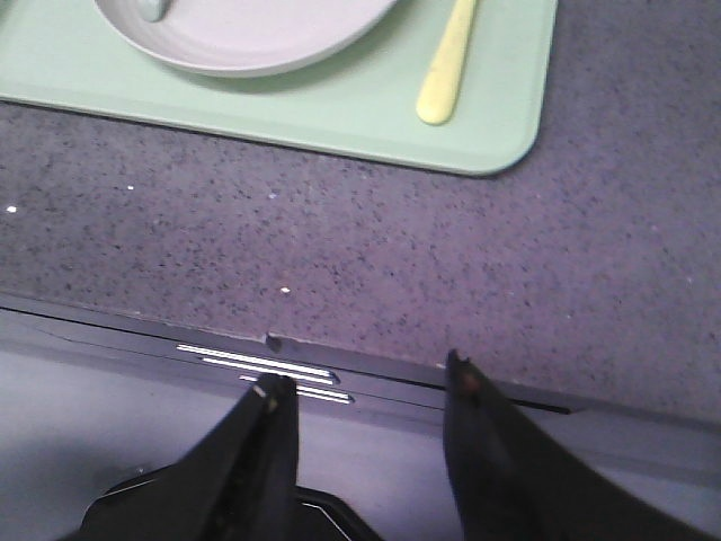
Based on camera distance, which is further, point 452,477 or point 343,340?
point 343,340

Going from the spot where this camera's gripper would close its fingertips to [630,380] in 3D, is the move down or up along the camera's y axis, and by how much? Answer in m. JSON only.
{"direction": "down", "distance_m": 0.030}

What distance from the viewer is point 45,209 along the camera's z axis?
13.34 inches

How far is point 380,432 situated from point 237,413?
0.94 meters

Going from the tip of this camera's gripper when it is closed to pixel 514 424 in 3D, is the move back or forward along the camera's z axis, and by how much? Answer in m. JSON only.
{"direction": "back", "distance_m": 0.029}

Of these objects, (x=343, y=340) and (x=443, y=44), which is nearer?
(x=343, y=340)

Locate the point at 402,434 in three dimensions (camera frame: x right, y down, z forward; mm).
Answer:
(81, 315, 989)

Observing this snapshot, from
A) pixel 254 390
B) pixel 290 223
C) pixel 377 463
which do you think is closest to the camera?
pixel 254 390

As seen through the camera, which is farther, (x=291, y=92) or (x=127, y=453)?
(x=127, y=453)

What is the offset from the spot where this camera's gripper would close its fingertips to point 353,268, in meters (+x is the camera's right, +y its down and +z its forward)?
(-0.005, -0.025, 0.197)

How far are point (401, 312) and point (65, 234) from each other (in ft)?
0.67

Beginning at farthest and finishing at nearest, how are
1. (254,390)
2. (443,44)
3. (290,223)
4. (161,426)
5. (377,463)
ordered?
(161,426) → (377,463) → (443,44) → (290,223) → (254,390)

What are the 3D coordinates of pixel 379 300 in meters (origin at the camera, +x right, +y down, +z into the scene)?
(0.012, 0.024, 0.307)

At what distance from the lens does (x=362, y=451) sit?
0.99 meters

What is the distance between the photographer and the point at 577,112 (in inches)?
13.28

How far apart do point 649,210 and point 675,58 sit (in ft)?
0.35

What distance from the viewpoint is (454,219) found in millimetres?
320

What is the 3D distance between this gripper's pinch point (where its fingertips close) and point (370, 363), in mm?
214

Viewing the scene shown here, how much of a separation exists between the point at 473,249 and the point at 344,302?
7.9cm

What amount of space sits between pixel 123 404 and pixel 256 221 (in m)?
0.88

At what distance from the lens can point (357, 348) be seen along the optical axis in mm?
299

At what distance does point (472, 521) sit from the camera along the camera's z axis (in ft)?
0.31

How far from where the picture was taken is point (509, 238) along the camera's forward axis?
12.35 inches

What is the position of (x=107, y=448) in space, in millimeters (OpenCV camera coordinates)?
(-462, 353, 1037)

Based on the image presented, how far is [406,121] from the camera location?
0.34 m

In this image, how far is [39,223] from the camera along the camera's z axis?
0.34 m

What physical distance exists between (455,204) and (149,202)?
0.18 metres
